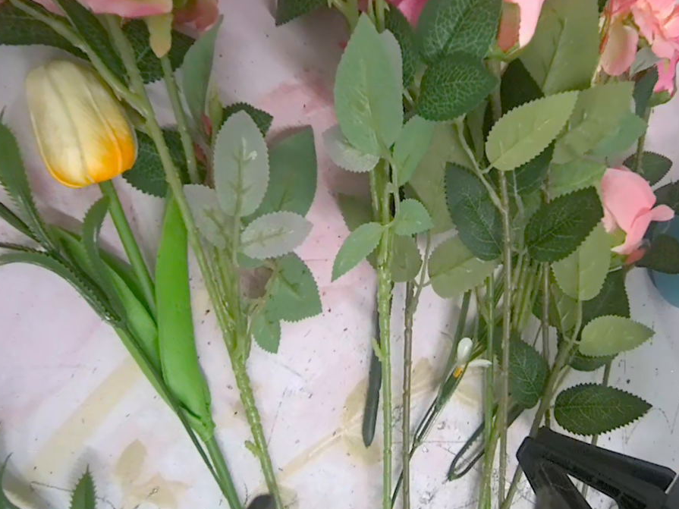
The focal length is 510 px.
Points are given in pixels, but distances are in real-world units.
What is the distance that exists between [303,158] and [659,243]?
258mm

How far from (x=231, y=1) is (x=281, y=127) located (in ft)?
0.193

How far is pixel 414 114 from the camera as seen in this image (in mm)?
236

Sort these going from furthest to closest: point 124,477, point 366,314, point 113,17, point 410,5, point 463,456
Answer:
1. point 463,456
2. point 366,314
3. point 124,477
4. point 410,5
5. point 113,17

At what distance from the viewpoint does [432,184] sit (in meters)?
0.268

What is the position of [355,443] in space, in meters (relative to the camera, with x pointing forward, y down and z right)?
(0.299, 0.101, 0.011)

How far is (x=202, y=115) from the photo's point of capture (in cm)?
22.0

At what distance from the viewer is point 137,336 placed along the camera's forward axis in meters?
0.233

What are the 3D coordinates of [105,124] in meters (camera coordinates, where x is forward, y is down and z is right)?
(0.204, -0.046, -0.086)

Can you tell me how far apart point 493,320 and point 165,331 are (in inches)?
7.47

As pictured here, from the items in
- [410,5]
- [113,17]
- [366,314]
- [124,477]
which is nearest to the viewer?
[113,17]

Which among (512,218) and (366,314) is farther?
(366,314)

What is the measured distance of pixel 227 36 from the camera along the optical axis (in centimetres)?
24.8

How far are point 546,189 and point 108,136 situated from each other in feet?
0.696

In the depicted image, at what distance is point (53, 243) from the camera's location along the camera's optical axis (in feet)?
0.692

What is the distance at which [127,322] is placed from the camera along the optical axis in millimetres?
230

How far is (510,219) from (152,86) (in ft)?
0.591

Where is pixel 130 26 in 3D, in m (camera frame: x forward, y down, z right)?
(0.216, -0.087, -0.083)

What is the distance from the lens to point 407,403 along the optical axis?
11.80 inches

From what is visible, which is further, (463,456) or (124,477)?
(463,456)

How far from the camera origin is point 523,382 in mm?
311

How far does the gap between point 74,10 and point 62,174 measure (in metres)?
0.054

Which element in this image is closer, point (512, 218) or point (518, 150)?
point (518, 150)
